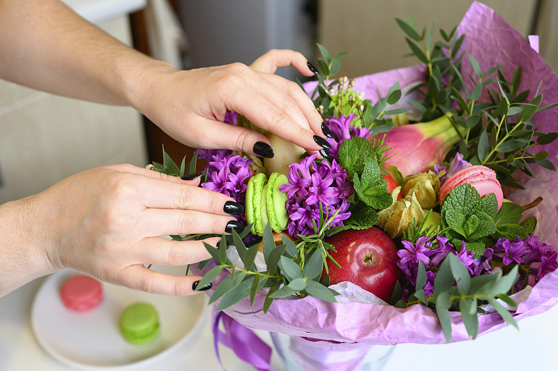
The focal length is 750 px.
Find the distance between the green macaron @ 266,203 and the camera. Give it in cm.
59.2
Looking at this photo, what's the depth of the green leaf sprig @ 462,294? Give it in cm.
53.9
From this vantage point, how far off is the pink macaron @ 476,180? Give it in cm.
62.1
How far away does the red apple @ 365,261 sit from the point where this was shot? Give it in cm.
59.9
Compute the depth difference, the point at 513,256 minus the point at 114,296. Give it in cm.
-24.1
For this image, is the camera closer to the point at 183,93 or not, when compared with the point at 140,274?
Nope
